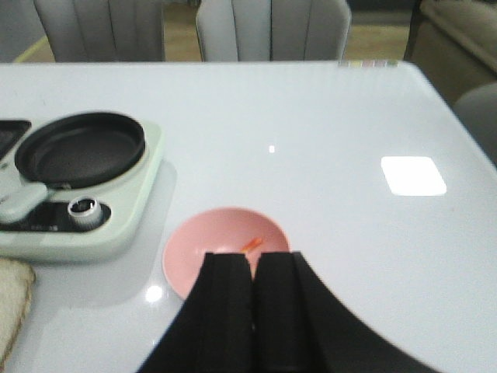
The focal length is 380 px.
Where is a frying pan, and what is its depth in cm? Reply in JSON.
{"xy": [81, 151], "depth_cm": 54.1}
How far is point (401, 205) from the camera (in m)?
0.529
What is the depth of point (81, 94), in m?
0.783
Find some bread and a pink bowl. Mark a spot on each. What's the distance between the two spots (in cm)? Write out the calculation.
Bread: at (16, 273), depth ~ 41.3 cm
Pink bowl: at (227, 229), depth ~ 45.4 cm
Offset in the image plane ~ 22.7 cm
Depth offset = 45.4 - 41.3 = 4.1 cm
Distance = sqrt(offset in the image plane**2 + depth offset**2) = sqrt(22.7**2 + 4.1**2) = 23.1 cm
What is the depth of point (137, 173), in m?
0.501
